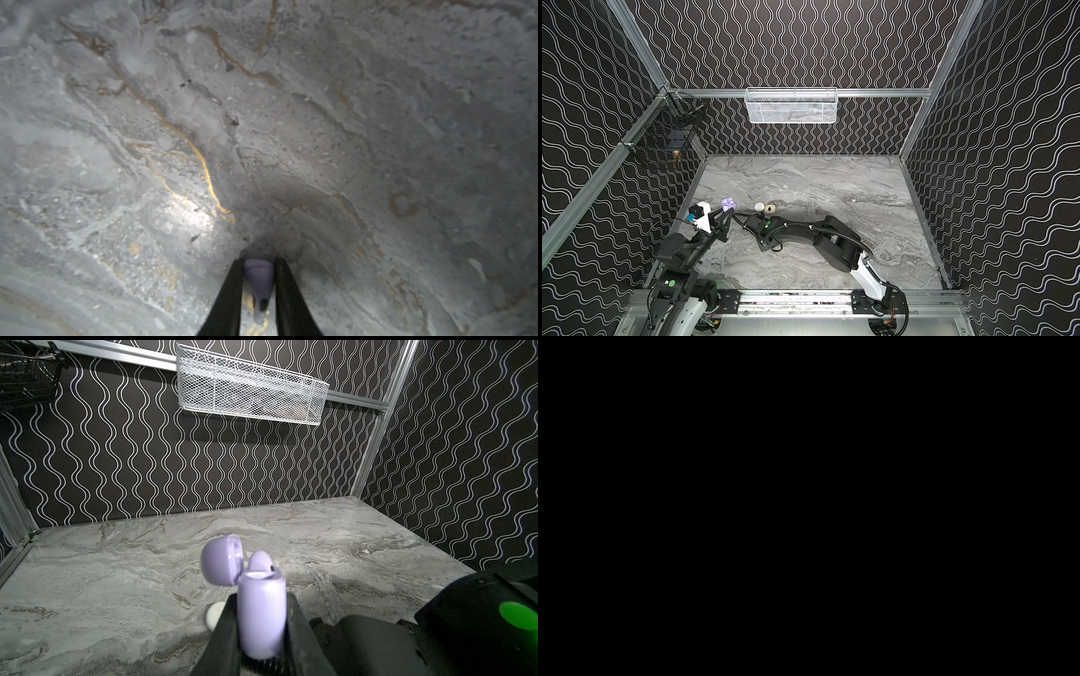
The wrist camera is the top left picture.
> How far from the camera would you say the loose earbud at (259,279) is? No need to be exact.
0.09 meters
